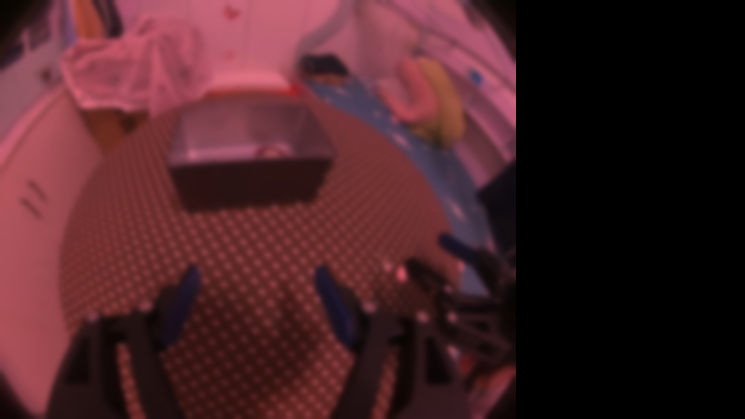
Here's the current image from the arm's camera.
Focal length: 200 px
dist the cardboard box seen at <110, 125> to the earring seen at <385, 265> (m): 1.111
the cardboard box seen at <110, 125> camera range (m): 0.689
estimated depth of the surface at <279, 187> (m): 0.187
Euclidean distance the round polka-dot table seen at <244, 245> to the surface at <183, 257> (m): 0.060
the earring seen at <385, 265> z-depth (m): 0.176
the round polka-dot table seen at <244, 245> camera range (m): 0.188
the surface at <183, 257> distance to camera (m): 0.176
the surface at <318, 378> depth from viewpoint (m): 0.125
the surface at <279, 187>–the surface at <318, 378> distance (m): 0.182
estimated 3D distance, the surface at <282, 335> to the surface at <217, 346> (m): 0.056
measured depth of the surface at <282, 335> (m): 0.147
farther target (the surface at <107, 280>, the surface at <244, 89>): surface at <244, 89>
